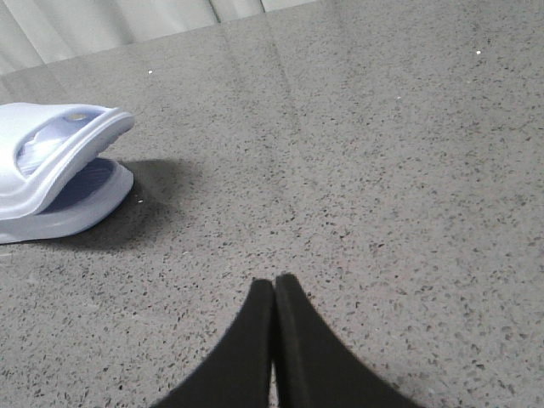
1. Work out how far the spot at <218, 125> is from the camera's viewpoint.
38.0 cm
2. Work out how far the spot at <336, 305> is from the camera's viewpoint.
20.5 cm
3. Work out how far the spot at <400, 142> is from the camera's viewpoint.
28.2 cm
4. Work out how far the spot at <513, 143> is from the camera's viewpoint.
24.8 cm
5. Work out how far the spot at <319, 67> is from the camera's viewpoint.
40.1 cm
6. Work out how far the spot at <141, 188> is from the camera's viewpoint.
34.4 cm
